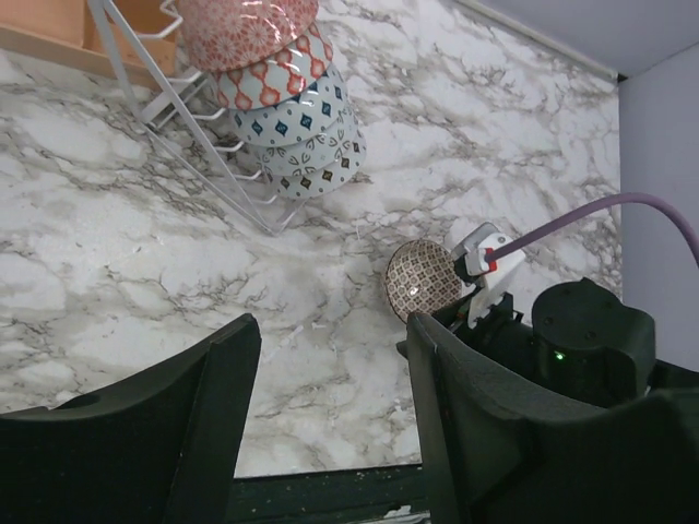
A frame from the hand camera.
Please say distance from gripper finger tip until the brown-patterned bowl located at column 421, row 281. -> Approximately 41.0 centimetres
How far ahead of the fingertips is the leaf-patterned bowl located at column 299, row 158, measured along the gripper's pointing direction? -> Approximately 25.1 centimetres
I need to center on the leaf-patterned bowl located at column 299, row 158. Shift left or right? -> Left
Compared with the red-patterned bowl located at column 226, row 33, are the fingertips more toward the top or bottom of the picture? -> Bottom
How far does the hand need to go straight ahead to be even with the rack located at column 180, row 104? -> Approximately 26.0 centimetres
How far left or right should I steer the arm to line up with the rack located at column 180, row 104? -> Left by 13.8 centimetres
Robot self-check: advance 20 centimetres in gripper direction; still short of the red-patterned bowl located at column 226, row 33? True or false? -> True
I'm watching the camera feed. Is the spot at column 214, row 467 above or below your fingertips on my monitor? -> Below
